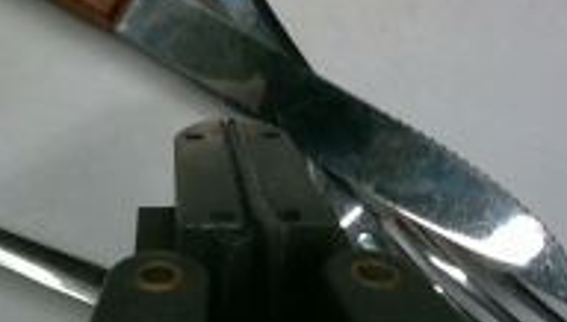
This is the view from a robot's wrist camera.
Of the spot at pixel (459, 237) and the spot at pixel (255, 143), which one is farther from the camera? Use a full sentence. Of the spot at pixel (255, 143) and the spot at pixel (459, 237), the one sitting further away is the spot at pixel (459, 237).
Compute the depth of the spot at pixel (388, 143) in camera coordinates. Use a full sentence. The camera's distance to the spot at pixel (388, 143) comes out to 13.2 centimeters.
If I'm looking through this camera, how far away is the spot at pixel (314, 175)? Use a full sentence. The camera depth at the spot at pixel (314, 175) is 13.3 centimeters.
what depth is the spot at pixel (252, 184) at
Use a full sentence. The range from the camera to the spot at pixel (252, 184) is 8.5 centimeters.
